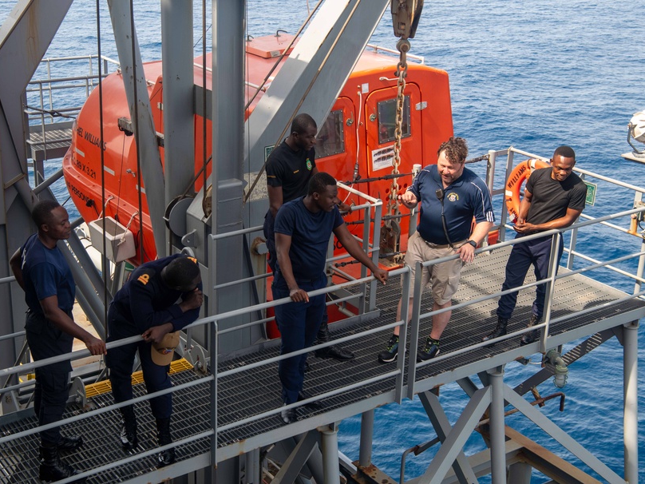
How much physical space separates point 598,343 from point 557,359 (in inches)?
53.2

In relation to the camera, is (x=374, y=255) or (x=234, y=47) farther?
(x=374, y=255)

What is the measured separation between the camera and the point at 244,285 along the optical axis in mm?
7888

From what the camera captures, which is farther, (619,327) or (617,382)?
(617,382)

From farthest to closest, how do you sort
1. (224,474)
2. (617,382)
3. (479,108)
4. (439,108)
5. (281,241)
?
(479,108)
(617,382)
(439,108)
(224,474)
(281,241)

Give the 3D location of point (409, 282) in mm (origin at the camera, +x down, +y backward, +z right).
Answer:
(324, -6928, 703)

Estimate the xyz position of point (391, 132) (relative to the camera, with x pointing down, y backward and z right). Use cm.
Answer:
(-126, -999, 80)

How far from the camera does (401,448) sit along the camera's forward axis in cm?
2044

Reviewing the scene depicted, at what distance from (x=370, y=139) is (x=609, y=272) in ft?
65.8

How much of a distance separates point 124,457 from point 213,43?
3.33 meters

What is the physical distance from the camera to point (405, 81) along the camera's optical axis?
983 cm

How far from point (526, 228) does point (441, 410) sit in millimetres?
2220

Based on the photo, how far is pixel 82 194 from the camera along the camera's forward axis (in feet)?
34.4

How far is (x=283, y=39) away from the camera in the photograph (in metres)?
10.8

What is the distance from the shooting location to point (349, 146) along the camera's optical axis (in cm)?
966

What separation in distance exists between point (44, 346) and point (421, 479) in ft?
13.1

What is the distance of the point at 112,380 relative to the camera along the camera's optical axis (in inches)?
250

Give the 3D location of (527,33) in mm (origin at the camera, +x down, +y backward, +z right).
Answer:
(-11970, -49450, 11741)

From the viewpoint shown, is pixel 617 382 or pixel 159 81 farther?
pixel 617 382

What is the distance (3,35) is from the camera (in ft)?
26.7

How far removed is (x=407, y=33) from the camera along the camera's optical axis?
8183 mm

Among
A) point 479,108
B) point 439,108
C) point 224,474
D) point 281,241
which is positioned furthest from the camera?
point 479,108

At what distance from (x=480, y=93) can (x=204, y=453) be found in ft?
114
